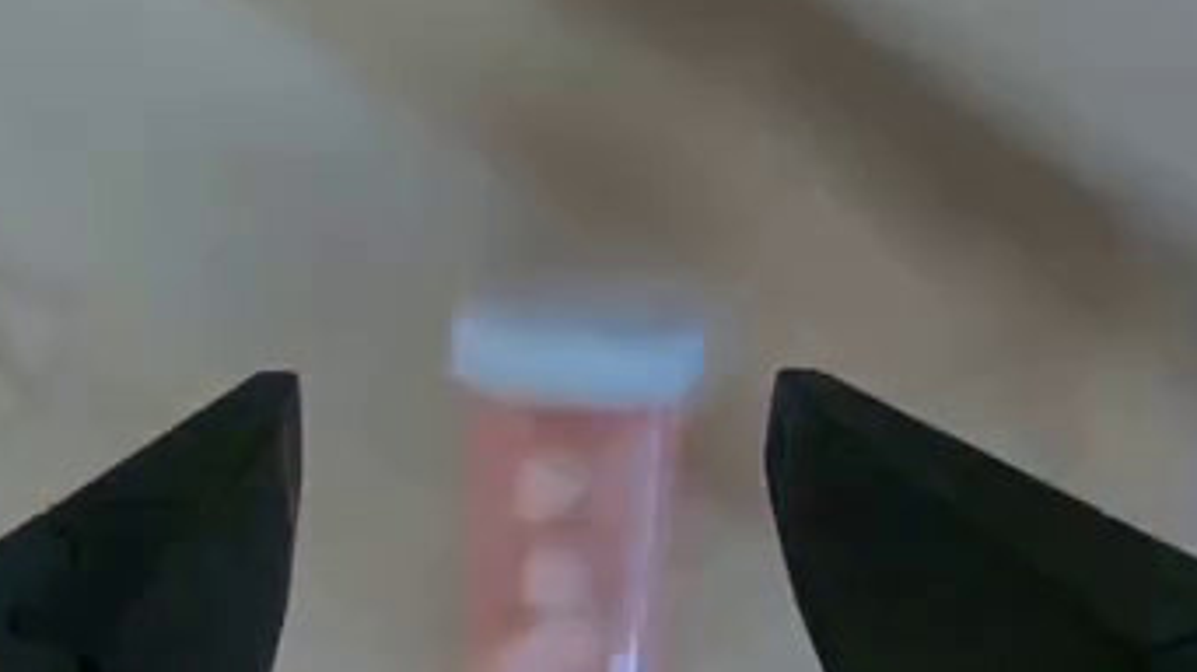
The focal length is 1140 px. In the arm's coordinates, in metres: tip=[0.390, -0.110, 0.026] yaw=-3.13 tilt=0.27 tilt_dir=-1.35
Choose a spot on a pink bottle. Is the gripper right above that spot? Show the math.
Pink bottle: pixel (575, 365)
Where the gripper would land: (539, 341)
Gap right in the picture: about 0.005 m
Gap up in the picture: about -0.003 m
Picture right, in the arm's axes = (cos(yaw), sin(yaw)) = (cos(-3.13), sin(-3.13)) = (-1.000, -0.012)
Picture up, in the arm's axes = (-sin(yaw), cos(yaw)) = (0.012, -1.000)
Move = gap right * picture right + gap up * picture up = 0.005 * (-1.000, -0.012) + (-0.003) * (0.012, -1.000) = (-0.005, 0.003) m
Target = tip + move = (0.390, -0.110) + (-0.005, 0.003) = (0.385, -0.107) m
Distance to move = sqrt((-0.005)^2 + 0.003^2) = 0.006 m
Lined up (within 0.02 m)? 0.006 < 0.02, so yes
